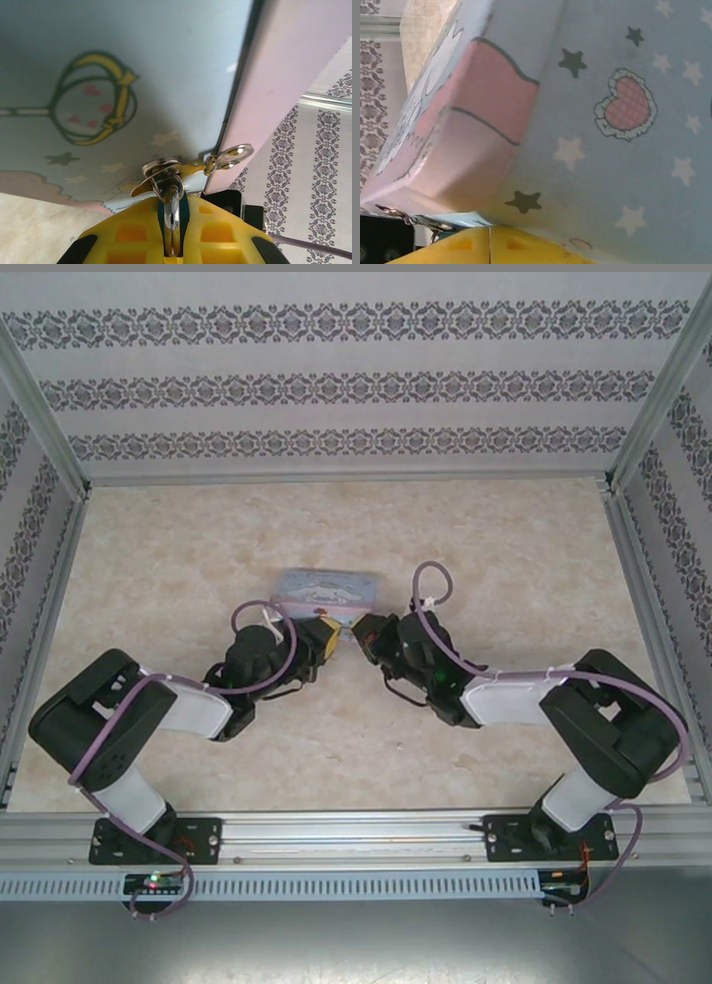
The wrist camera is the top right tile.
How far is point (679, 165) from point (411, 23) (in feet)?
1.99

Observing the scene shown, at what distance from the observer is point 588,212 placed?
0.08 metres

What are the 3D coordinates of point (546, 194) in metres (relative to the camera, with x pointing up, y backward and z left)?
(-0.013, -0.079, -0.002)

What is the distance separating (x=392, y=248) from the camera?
0.20 meters

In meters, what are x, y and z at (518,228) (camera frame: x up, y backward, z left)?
(-0.022, -0.086, 0.004)

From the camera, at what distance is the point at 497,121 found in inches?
2.87

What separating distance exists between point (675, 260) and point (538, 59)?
2.17 inches

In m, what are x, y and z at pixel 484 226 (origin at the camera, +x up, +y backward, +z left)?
(-0.022, -0.089, 0.012)

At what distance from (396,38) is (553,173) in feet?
2.52

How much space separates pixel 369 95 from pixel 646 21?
0.71 m

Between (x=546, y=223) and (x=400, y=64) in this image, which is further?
(x=400, y=64)

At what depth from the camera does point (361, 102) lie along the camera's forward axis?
0.69 metres

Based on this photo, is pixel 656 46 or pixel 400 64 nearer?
pixel 656 46

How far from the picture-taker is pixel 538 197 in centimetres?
7.9

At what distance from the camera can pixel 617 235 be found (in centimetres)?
8.6

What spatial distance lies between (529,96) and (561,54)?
0.01 metres

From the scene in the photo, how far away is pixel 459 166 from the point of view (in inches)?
2.82

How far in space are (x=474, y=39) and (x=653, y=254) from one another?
0.06 meters

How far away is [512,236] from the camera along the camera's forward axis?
8.5cm

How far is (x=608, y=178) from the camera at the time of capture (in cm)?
8.4
